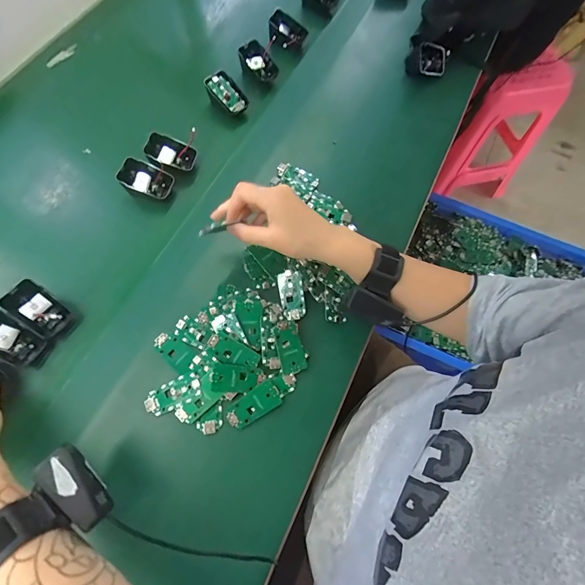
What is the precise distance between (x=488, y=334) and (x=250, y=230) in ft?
0.924

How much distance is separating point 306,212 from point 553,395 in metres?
0.265

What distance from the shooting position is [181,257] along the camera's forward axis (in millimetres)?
507

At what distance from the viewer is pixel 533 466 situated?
0.209 m

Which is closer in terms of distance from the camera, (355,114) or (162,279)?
(162,279)

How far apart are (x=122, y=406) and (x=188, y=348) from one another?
0.098 meters

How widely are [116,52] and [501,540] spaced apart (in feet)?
2.771

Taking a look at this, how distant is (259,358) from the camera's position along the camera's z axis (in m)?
0.411

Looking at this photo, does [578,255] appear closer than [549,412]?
No

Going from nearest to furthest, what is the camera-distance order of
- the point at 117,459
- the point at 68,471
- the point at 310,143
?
the point at 68,471, the point at 117,459, the point at 310,143

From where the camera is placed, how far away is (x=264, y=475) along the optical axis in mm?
398

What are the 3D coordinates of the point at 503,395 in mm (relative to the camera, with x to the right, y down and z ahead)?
(161, 79, 261)

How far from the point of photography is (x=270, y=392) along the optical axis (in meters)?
0.403

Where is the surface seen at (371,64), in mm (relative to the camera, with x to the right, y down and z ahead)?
(154, -447, 674)

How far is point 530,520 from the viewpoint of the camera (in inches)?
7.19

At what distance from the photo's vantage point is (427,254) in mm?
819

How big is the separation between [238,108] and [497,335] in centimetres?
49.0

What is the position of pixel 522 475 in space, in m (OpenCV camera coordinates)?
(0.141, 0.113, 0.211)

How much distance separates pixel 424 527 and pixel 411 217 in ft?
3.142

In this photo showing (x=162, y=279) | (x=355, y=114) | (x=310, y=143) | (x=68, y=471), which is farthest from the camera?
(x=310, y=143)

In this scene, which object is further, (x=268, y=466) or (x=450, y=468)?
(x=268, y=466)

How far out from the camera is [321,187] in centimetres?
102.2

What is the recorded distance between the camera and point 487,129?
42.75 inches
